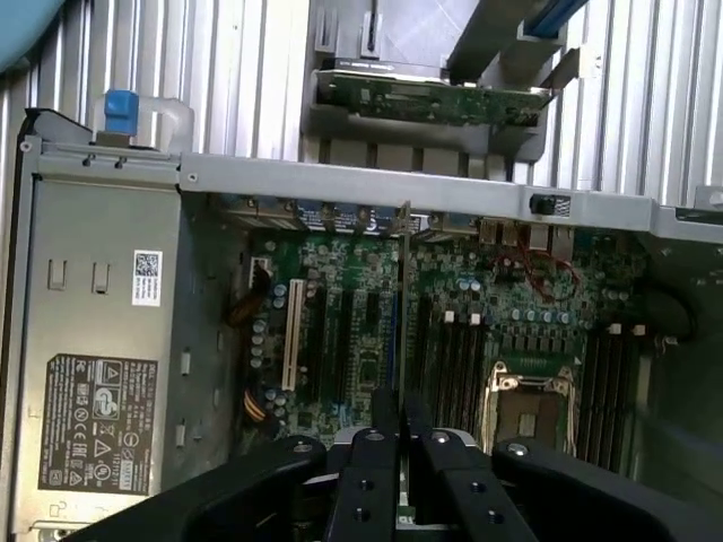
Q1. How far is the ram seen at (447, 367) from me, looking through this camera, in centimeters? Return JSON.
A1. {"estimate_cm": 36.3}

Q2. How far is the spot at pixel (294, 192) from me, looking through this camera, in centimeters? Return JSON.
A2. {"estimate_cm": 20.5}

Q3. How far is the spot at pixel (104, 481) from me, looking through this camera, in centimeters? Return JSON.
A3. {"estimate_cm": 20.9}

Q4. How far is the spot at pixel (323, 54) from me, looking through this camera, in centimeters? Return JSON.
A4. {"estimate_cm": 34.8}

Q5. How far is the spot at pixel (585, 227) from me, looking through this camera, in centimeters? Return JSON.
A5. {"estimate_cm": 22.0}

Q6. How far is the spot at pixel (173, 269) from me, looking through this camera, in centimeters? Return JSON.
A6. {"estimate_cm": 20.8}

